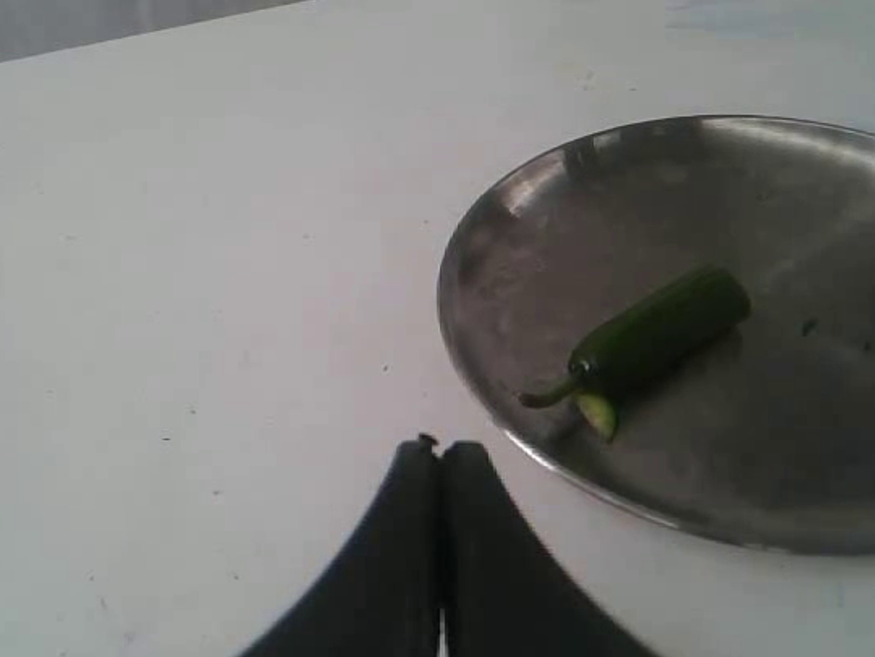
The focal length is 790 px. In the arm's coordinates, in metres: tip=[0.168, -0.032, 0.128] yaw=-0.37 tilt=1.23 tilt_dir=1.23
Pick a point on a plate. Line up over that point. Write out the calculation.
Plate: pixel (796, 437)
Where the gripper would land: below the image
Error right in the image ~ 0.119 m
Error up in the image ~ 0.111 m
Image right, in the arm's axes = (cos(yaw), sin(yaw)) = (cos(-0.37), sin(-0.37)) = (0.932, -0.362)
Image up, in the arm's axes = (-sin(yaw), cos(yaw)) = (0.362, 0.932)
Move = error right * image right + error up * image up = 0.119 * (0.932, -0.362) + 0.111 * (0.362, 0.932) = (0.151, 0.060) m
Target = tip + move = (0.168, -0.032) + (0.151, 0.060) = (0.319, 0.028) m
Distance to move = sqrt(0.151**2 + 0.060**2) = 0.162 m
Lined up before the move (within 0.02 m)? 0.162 >= 0.02, so no
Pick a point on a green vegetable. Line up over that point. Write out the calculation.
Green vegetable: pixel (638, 347)
Where the gripper would land: below the image
Error right in the image ~ 0.068 m
Error up in the image ~ 0.145 m
Image right, in the arm's axes = (cos(yaw), sin(yaw)) = (cos(-0.37), sin(-0.37)) = (0.932, -0.362)
Image up, in the arm's axes = (-sin(yaw), cos(yaw)) = (0.362, 0.932)
Move = error right * image right + error up * image up = 0.068 * (0.932, -0.362) + 0.145 * (0.362, 0.932) = (0.116, 0.111) m
Target = tip + move = (0.168, -0.032) + (0.116, 0.111) = (0.284, 0.079) m
Distance to move = sqrt(0.116**2 + 0.111**2) = 0.161 m
Lined up before the move (within 0.02 m)? 0.161 >= 0.02, so no
